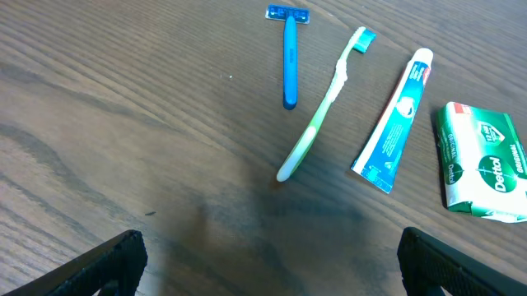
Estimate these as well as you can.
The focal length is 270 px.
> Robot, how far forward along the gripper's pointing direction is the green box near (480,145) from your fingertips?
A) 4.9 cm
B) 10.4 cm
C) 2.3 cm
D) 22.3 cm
B
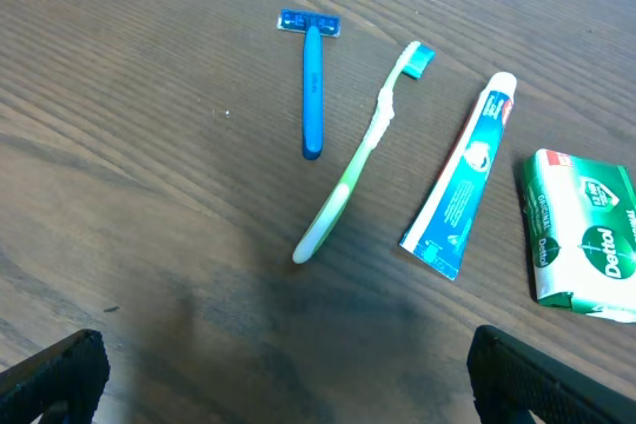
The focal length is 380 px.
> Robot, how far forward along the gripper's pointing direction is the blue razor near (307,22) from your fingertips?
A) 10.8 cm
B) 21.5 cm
B
